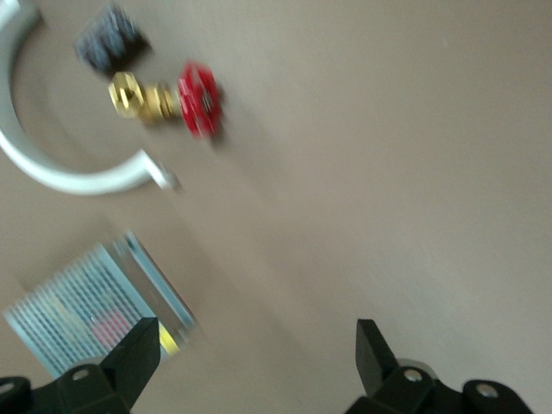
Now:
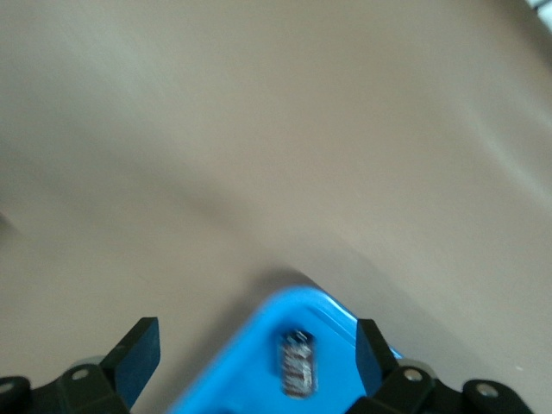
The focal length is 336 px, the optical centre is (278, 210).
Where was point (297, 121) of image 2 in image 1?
[476, 302]
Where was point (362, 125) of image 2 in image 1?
[538, 320]
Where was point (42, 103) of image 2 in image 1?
[253, 234]
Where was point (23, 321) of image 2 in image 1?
[188, 402]
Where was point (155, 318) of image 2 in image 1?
on the gripper
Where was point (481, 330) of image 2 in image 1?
out of view
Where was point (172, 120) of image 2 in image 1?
[362, 275]
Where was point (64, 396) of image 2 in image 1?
on the gripper
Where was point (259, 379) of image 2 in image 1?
out of view
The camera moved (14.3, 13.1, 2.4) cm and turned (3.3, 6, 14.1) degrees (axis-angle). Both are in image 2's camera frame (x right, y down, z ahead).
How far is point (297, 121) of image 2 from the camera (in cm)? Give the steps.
Match in image 1: (476, 302)
Lens distortion: small
Without the rotation = (476, 302) rotated by (-3.3, -6, -14.1) degrees = (451, 272)
Disparity in x = 451 − 297 = 154 px
Pixels from centre = 451 − 278 = 173 px
Depth = (focal length × move right − pixels from centre × move ahead) / disparity = (336 × 14.3 − 173 × 2.4) / 154 = (4804.8 − 415.2) / 154 = 4389.6 / 154 = 28.5 cm
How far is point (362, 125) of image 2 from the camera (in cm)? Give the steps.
Match in image 1: (538, 320)
Lens distortion: small
Without the rotation = (538, 320) rotated by (-3.3, -6, -14.1) degrees = (509, 273)
Disparity in y = 273 − 125 = 148 px
Pixels from centre = 273 − 210 = 63 px
Depth = (focal length × move down − pixels from centre × move ahead) / disparity = (336 × 13.1 − 63 × 2.4) / 148 = (4401.6 − 151.2) / 148 = 4250.4 / 148 = 28.7 cm
